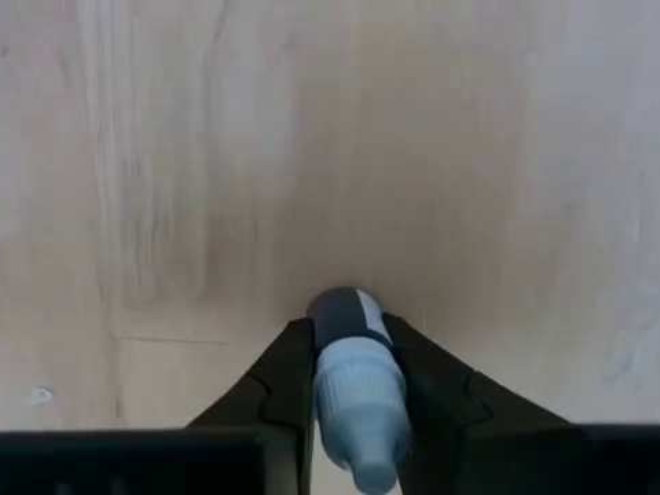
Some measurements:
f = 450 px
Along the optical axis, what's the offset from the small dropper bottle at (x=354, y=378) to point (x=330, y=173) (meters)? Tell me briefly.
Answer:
0.025 meters more distance.
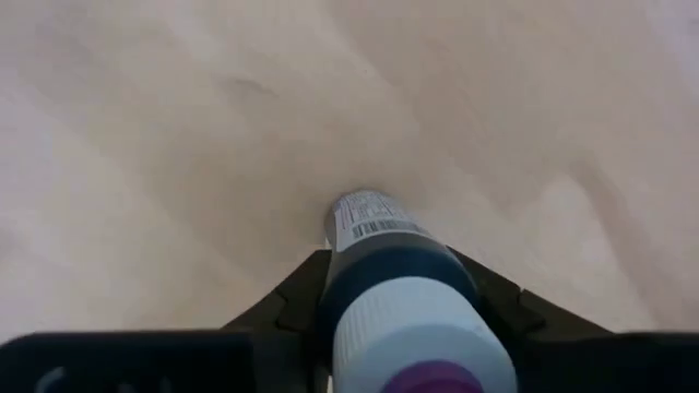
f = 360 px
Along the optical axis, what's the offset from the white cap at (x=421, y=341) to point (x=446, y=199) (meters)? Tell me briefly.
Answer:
0.095 meters more distance.
